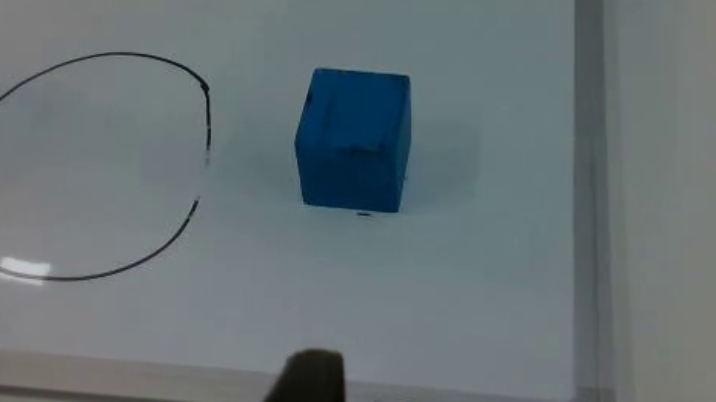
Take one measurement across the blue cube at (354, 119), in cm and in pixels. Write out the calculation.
Physical size ≈ 6.8 cm
Edge pixels: (347, 209), (358, 71)
Size in the image = sqrt((358 - 347)^2 + (209 - 71)^2) = 138 px
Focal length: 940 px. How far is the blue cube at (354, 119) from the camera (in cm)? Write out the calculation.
Distance from the camera = focal length * physical size / size in the image = 940 * 6.8 / 138 = 46.3 cm
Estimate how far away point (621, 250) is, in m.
0.448
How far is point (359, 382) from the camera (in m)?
0.406
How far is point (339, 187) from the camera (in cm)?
45.1
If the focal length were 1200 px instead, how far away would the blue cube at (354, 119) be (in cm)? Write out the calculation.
Distance from the camera = focal length * physical size / size in the image = 1200 * 6.8 / 138 = 59.1 cm
